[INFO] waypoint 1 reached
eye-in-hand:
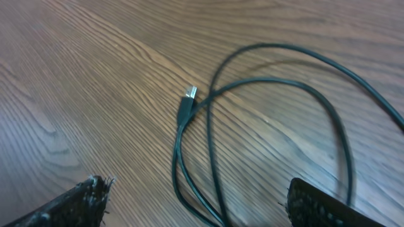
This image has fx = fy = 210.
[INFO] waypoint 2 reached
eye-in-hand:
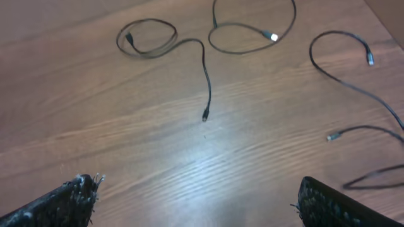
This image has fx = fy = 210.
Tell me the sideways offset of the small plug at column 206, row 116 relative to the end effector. Right: 0.5 inches.
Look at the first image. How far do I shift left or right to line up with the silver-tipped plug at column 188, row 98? Left: 0.5 inches.
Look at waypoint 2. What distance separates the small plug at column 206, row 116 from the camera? 19.9 inches.
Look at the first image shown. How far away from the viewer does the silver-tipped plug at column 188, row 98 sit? 8.2 inches.
